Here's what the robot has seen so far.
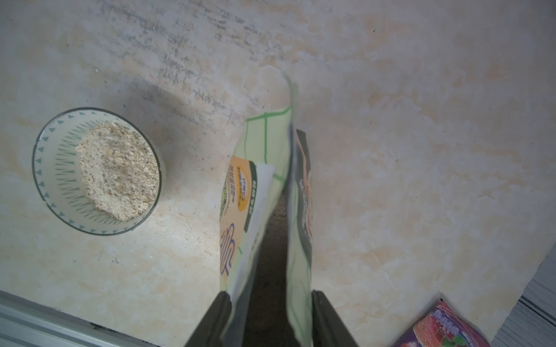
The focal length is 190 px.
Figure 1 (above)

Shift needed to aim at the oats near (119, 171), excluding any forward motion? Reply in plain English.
0.162 m to the left and 0.008 m up, then it's aligned.

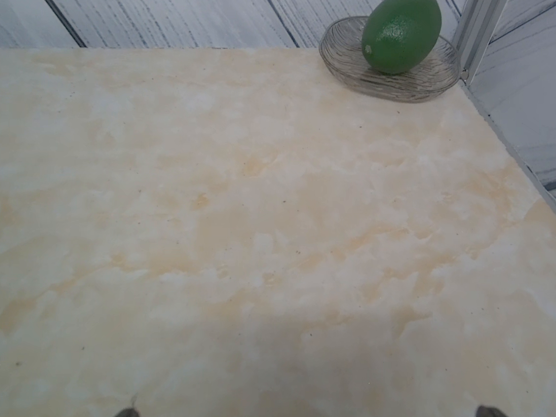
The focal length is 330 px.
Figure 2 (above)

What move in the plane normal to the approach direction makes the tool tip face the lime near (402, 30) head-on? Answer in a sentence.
0.074 m to the right and 0.102 m up should do it.

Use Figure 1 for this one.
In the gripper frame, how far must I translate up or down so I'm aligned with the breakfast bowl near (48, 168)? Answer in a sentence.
I'd say 0.017 m up.

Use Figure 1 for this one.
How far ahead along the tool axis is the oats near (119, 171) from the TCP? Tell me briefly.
0.120 m more.

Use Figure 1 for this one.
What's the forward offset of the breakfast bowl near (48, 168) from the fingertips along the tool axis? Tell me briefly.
0.108 m in the pointing direction.

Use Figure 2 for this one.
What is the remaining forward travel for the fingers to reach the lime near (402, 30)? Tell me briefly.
Around 0.269 m forward.

